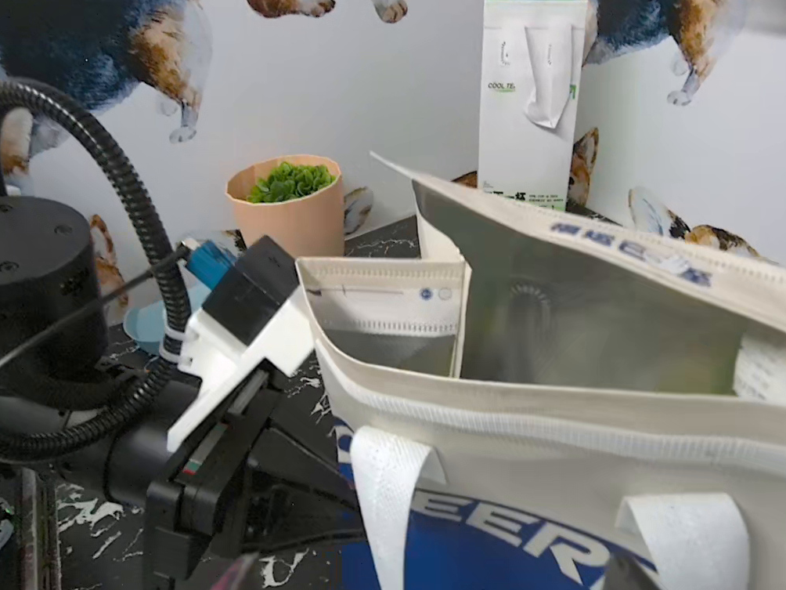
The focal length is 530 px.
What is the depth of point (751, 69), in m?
0.56
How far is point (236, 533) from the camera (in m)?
0.22
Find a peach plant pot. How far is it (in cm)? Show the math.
Position in the image: (305, 225)
Endpoints: (232, 206), (342, 204)
Apparent size = √((342 − 232)² + (206 − 204)²) = 110 px
Real size ≈ 12.0 cm
Depth = focal length × real size / apparent size = 530 × 12.0 / 110 = 57.8 cm
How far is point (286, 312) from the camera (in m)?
0.20
